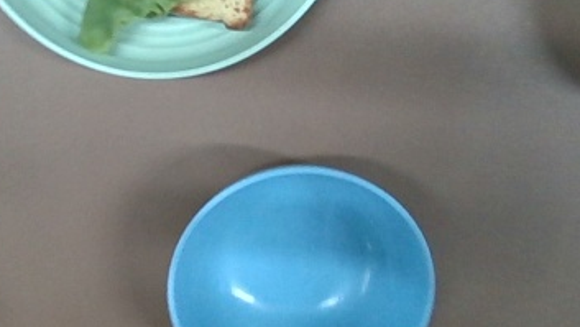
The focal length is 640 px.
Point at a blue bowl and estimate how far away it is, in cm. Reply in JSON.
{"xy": [301, 276], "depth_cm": 37.4}
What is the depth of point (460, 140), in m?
0.36
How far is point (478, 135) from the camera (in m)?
0.36
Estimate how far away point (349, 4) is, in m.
0.34
